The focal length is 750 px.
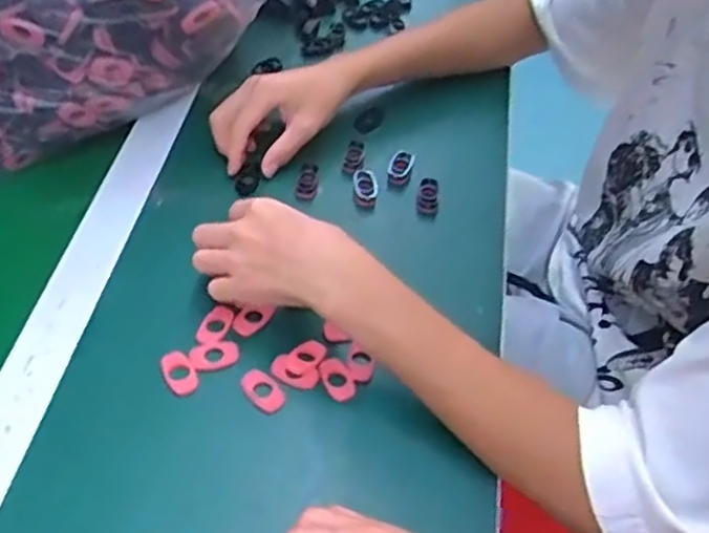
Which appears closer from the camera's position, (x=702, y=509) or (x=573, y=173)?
(x=702, y=509)

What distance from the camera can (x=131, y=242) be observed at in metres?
0.570

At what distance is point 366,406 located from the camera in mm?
508

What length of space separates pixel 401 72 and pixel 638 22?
217 millimetres

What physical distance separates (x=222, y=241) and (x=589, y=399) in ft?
1.112

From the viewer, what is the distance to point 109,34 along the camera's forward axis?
58.0cm

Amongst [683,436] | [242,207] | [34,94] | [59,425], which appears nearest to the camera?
[683,436]

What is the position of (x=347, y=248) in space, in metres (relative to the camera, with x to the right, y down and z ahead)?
(-0.004, -0.012, 0.486)

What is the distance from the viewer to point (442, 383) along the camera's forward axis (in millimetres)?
467

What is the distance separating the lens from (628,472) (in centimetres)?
43.8

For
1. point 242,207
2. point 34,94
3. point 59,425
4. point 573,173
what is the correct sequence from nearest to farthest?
point 59,425, point 242,207, point 34,94, point 573,173

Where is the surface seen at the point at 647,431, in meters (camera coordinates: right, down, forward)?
(0.171, 0.096, 0.438)

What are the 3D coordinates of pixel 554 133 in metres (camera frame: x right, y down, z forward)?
(0.242, -0.161, 0.911)

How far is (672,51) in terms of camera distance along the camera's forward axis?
24.30 inches

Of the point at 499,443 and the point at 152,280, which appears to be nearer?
the point at 499,443

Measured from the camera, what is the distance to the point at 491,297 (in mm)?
590

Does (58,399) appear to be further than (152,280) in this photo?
No

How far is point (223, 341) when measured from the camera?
53.0 centimetres

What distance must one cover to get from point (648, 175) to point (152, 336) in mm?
440

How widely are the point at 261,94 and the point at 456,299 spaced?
228 mm

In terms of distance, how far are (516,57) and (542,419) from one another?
0.456 m

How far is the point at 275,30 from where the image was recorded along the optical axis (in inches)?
30.66

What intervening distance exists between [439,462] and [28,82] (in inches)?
16.71
